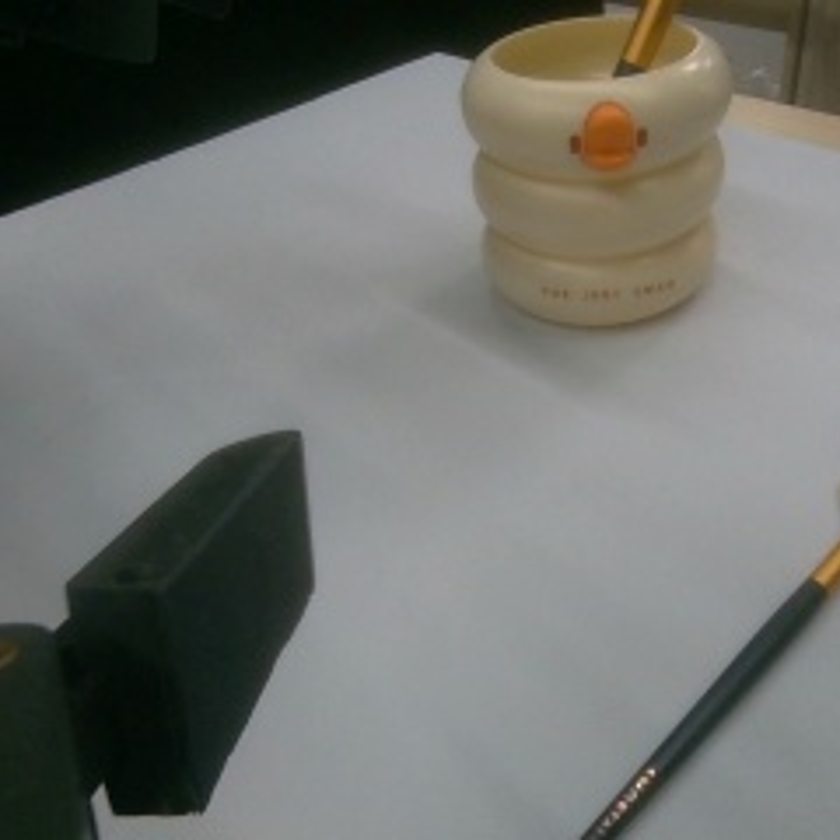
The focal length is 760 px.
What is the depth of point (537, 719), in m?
0.196
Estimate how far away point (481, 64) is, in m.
0.282
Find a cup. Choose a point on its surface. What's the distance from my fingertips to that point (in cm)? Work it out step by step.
Where the fingertips would meet: pixel (577, 463), depth ~ 11.2 cm
Cup: pixel (596, 169), depth ~ 26.5 cm
Forward = object depth - fingertip depth = 26.5 - 11.2 = 15.3 cm
Right of the fingertips ~ 1.9 cm
Down from the fingertips ~ -9.3 cm
Distance = sqrt(forward**2 + right**2 + down**2) = sqrt(15.3**2 + 1.9**2 + (-9.3)**2) = 18.0 cm
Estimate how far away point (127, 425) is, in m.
0.299
